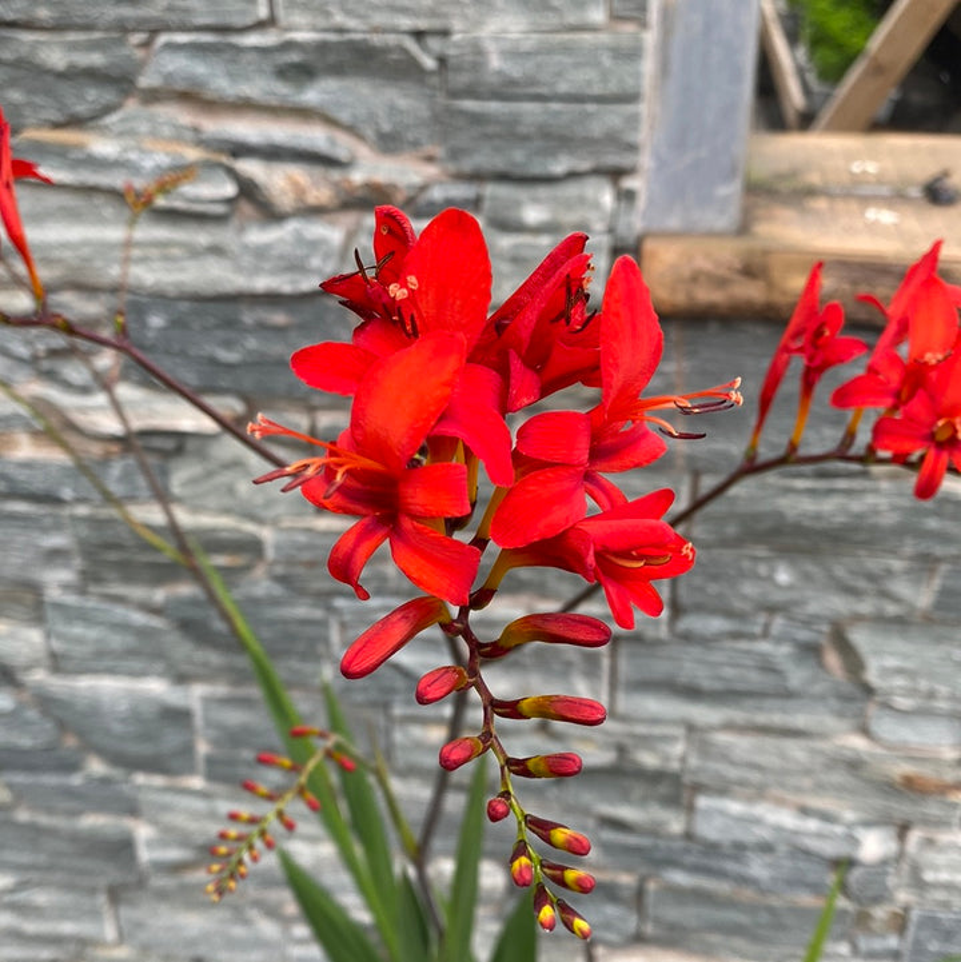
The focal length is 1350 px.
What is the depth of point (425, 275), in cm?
30.6
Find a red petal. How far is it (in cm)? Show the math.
Location: (627, 335)
Edges: (626, 403), (630, 258)
Size in the image = sqrt((630 - 626)**2 + (403 - 258)**2) = 145 px
True size ~ 3.2 cm
Depth = focal length * true size / size in the image = 1350 * 3.2 / 145 = 29.8 cm
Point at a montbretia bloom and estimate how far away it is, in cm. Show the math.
Location: (395, 472)
Edges: (369, 595), (393, 355)
Size in the image = sqrt((393 - 369)**2 + (595 - 355)**2) = 241 px
True size ~ 5.3 cm
Depth = focal length * true size / size in the image = 1350 * 5.3 / 241 = 29.7 cm
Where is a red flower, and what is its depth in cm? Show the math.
Location: (601, 431)
Edges: (521, 546), (657, 319)
Size in the image = sqrt((657 - 521)**2 + (546 - 319)**2) = 265 px
True size ~ 5.9 cm
Depth = focal length * true size / size in the image = 1350 * 5.9 / 265 = 30.1 cm
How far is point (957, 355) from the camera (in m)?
0.37
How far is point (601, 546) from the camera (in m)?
0.30
